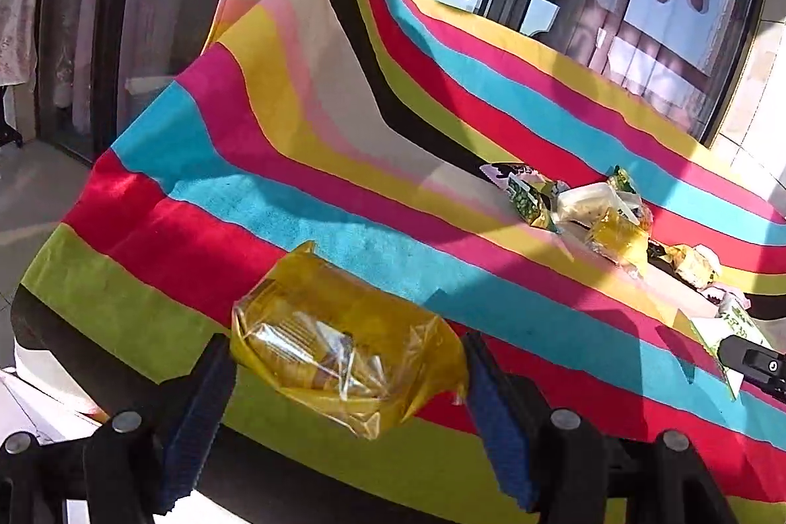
Question: wondering how long the yellow snack packet seen at (x=351, y=351) is
Report lengths in millimetres. No need to be exact. Number only.
Answer: 52

Question: I want to know how far the yellow snack packet seen at (x=351, y=351) is from the camera. Report lengths in millimetres. No need to be exact. Number only.
Answer: 88

Question: From this vantage point, how far off is the striped cloth in millimetres? No need to be exact. Number only.
Answer: 364

